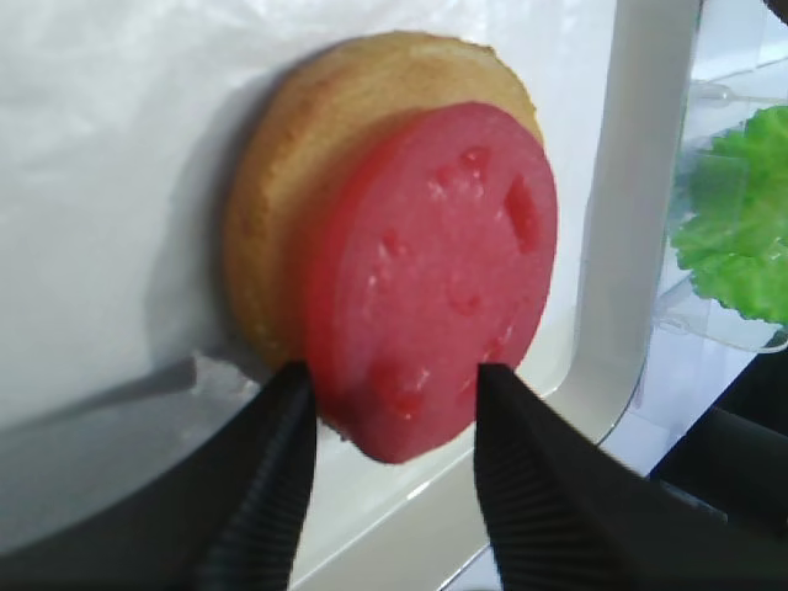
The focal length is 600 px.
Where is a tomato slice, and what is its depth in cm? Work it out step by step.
Position in the image: (427, 277)
Edge pixels: (361, 448), (499, 110)
Span in pixels = sqrt((499 - 361)^2 + (448 - 110)^2) = 365 px
True span ≈ 7.6 cm
Distance = focal length * true span / span in pixels = 600 * 7.6 / 365 = 12.5 cm
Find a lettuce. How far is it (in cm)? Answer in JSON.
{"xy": [731, 243], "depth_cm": 29.0}
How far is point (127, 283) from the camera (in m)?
0.113
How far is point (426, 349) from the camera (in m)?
0.129
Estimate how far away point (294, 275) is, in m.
0.111
